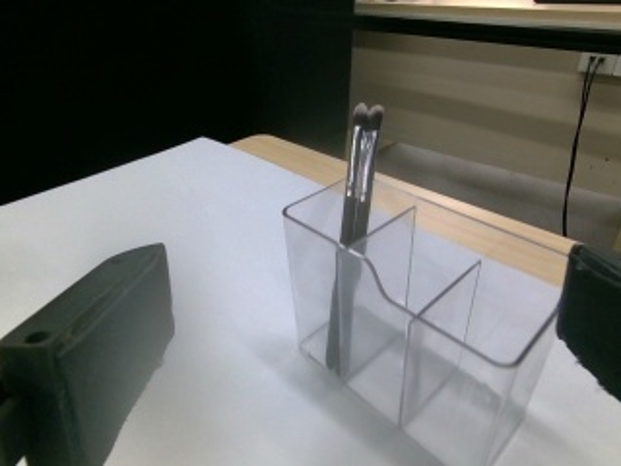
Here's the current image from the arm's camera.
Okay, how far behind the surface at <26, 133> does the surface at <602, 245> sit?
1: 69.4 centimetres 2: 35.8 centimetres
1

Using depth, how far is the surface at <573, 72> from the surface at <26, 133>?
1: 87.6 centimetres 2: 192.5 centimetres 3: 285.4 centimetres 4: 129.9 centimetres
4

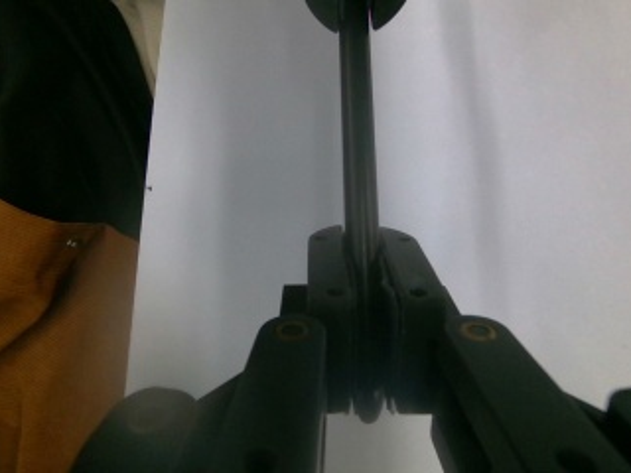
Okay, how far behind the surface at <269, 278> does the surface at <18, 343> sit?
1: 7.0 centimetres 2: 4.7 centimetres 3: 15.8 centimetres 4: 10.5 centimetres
1

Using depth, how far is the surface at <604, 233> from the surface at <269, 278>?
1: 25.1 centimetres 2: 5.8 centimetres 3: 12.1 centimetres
3

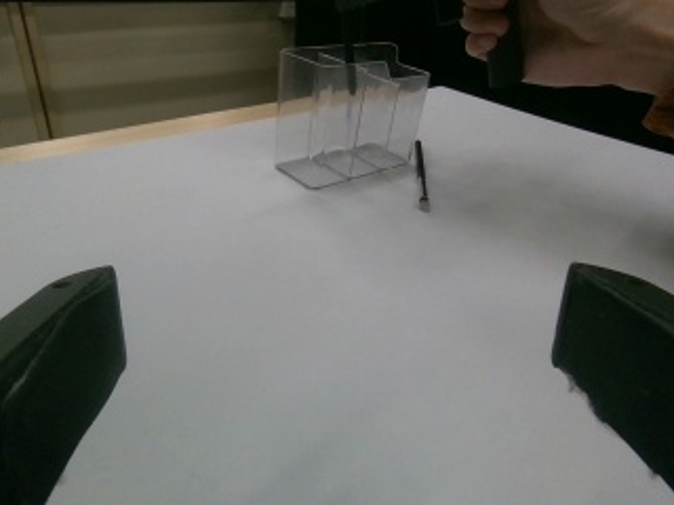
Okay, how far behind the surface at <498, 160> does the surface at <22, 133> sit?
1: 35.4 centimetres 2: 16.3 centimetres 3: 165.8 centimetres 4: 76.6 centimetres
4

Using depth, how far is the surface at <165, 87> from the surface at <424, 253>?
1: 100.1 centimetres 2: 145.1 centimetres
2

